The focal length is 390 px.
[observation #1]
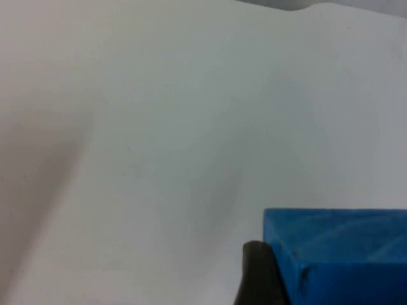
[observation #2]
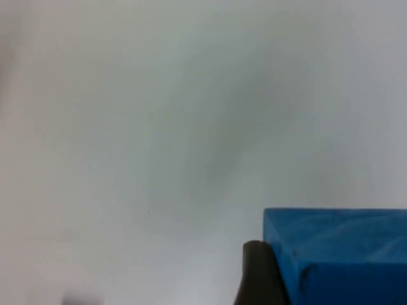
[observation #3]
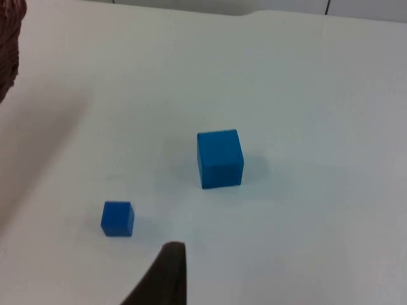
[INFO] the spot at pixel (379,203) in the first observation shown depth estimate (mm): 420
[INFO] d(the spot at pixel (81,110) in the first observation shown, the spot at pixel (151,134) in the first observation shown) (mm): 94
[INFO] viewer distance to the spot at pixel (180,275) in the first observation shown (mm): 398
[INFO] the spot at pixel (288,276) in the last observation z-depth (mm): 409
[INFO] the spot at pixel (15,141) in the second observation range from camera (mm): 284
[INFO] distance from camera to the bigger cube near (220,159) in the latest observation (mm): 441
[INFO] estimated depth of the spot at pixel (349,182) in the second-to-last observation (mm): 283
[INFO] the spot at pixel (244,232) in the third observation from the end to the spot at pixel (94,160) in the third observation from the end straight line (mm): 191
